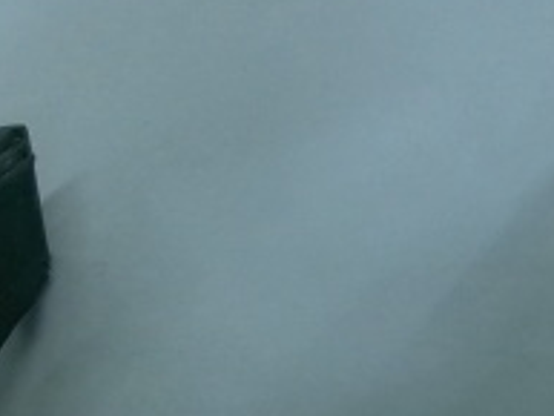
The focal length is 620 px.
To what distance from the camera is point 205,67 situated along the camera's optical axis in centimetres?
10.6

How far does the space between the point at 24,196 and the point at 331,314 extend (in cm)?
4.5

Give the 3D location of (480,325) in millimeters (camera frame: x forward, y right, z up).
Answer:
(91, 30, -17)

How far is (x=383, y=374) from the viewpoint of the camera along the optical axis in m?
0.089

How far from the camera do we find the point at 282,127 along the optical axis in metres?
0.102

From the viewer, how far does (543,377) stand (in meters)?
0.089

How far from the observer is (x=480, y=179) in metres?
0.099

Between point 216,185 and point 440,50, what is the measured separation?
0.151 ft

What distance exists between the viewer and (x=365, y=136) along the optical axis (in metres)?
0.101

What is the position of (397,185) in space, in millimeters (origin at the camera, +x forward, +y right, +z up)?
(98, 19, 4)

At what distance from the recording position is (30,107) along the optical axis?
10.4cm

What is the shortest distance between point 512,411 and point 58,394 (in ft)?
0.206

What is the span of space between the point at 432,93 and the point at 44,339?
0.236 ft

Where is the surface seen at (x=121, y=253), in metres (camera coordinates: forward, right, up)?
(0.095, -0.023, -0.007)

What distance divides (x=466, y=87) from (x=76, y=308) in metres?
0.072

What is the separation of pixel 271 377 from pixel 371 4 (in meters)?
0.067

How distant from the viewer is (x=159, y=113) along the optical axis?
0.103 meters

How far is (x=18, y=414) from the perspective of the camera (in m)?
0.088
